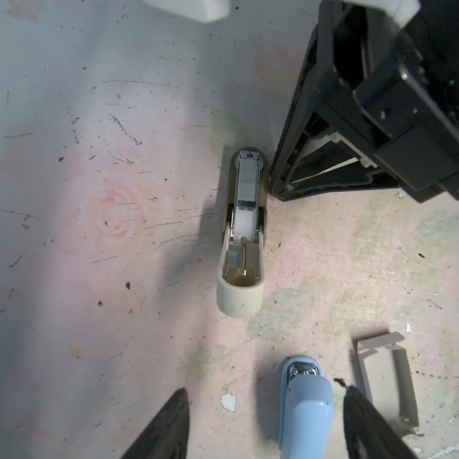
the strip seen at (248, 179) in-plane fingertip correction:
left by 0.3 in and up by 2.1 in
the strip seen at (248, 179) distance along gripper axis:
3.9 in
